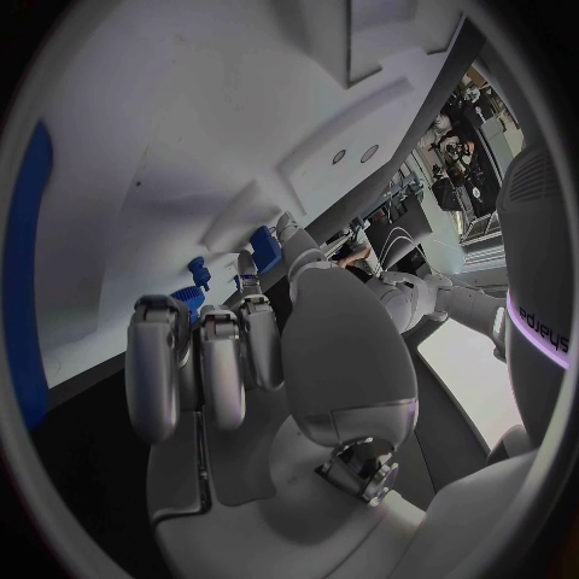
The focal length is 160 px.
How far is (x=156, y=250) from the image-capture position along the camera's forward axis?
0.238 ft

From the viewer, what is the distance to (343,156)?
10.4 centimetres

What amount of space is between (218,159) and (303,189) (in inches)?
2.99

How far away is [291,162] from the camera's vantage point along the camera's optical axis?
0.284ft

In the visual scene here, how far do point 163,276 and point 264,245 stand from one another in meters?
0.078

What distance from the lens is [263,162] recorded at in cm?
7.7

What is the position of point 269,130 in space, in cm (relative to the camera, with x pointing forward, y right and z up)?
(6.1, -0.7, 5.8)

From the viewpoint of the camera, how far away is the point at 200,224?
0.086 metres

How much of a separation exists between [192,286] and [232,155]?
118 millimetres

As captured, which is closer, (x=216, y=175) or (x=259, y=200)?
(x=216, y=175)

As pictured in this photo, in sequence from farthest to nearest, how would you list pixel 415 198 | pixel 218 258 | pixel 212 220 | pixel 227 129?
pixel 415 198, pixel 218 258, pixel 212 220, pixel 227 129

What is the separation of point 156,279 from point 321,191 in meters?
0.152

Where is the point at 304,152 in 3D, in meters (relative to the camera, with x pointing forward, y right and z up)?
(0.083, 0.012, 0.065)

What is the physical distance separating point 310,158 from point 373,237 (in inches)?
54.38

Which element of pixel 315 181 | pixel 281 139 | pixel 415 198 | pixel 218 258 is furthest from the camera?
pixel 415 198

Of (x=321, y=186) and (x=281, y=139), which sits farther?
(x=321, y=186)

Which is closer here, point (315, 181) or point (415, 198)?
point (315, 181)

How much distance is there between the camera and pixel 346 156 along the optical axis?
10.7cm

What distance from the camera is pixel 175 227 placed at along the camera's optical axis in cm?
7.2

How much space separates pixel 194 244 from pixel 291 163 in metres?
0.074

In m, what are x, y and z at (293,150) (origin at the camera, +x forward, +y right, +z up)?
(0.082, 0.005, 0.065)

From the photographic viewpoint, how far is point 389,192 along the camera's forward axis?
1007 mm

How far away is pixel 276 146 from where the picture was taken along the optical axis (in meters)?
0.072
